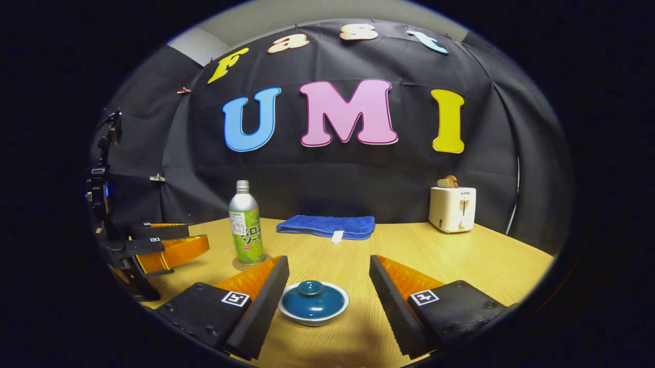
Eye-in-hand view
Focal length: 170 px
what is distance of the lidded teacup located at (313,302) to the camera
122 millimetres

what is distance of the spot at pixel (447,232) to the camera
431 millimetres

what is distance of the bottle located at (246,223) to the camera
284 millimetres

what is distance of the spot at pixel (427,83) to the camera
459 millimetres

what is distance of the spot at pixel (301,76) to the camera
560 millimetres

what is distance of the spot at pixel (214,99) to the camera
622 millimetres

